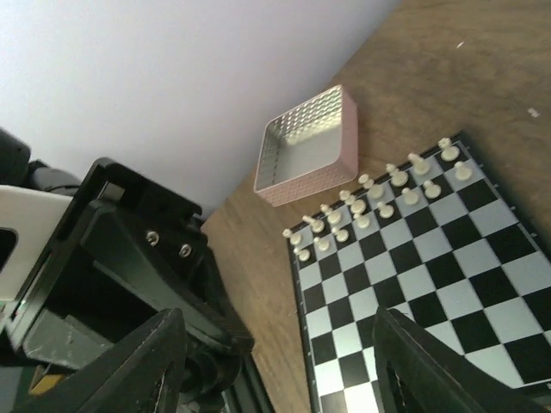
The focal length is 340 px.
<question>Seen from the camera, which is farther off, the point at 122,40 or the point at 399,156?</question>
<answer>The point at 122,40.</answer>
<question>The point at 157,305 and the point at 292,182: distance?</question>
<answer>They're about 417 mm apart.</answer>
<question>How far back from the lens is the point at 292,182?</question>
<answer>Around 528 mm.</answer>
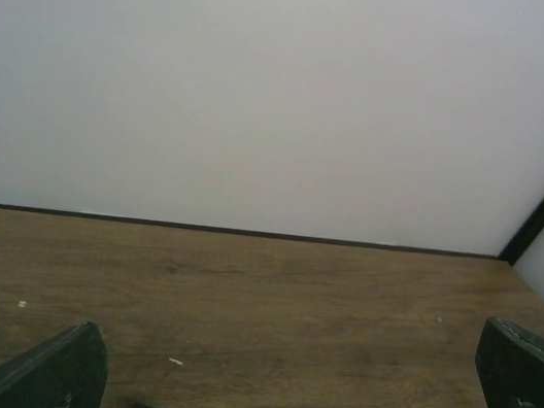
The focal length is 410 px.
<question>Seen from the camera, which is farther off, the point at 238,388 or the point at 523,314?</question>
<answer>The point at 523,314.</answer>
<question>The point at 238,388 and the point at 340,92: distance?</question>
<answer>They're about 427 mm apart.</answer>
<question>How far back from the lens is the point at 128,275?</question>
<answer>Around 536 mm.</answer>
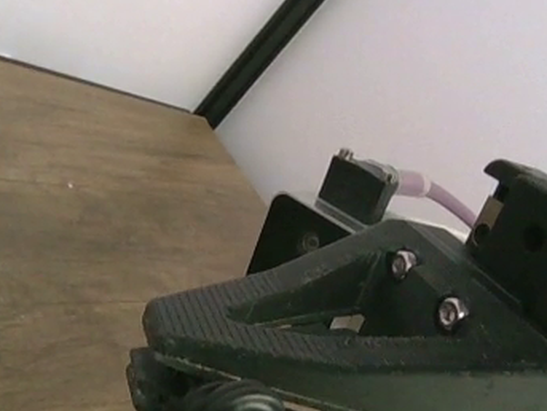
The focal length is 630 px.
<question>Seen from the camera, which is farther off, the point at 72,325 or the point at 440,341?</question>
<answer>The point at 72,325.</answer>
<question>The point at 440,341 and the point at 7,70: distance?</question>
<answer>They're about 571 mm apart.</answer>
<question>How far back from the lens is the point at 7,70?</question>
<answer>Around 590 mm.</answer>
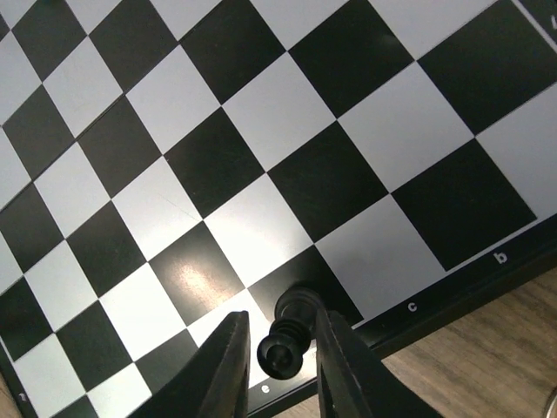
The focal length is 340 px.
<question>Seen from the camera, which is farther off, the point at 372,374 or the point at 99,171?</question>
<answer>The point at 99,171.</answer>
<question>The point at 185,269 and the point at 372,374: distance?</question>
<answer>They're about 93 mm apart.</answer>
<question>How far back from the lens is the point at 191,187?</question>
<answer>Around 135 mm.</answer>
